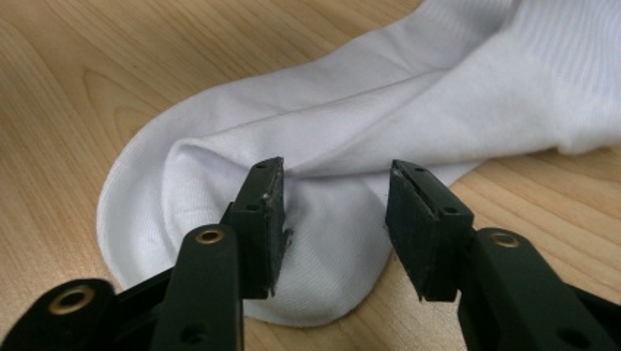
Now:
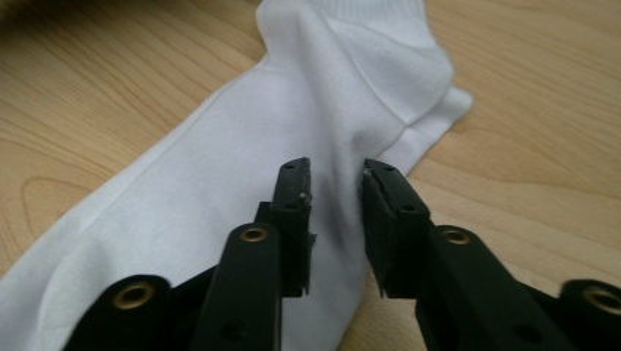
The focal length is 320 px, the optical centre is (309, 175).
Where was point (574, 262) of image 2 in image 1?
out of view
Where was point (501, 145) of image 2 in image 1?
out of view
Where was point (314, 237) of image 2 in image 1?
on the gripper
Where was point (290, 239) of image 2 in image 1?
on the gripper
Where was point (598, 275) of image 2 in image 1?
out of view
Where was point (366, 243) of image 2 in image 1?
on the gripper
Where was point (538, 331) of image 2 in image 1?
on the gripper
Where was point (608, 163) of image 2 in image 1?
out of view
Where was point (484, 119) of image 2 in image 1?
out of view
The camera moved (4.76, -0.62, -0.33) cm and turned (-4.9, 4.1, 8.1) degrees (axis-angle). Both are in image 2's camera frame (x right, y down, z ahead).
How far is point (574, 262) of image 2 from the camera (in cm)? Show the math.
In image 1: out of view, so can't triangulate
Estimated depth ≈ 11.1 cm
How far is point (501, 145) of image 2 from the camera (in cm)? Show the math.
In image 1: out of view, so can't triangulate
Estimated depth ≈ 13.3 cm
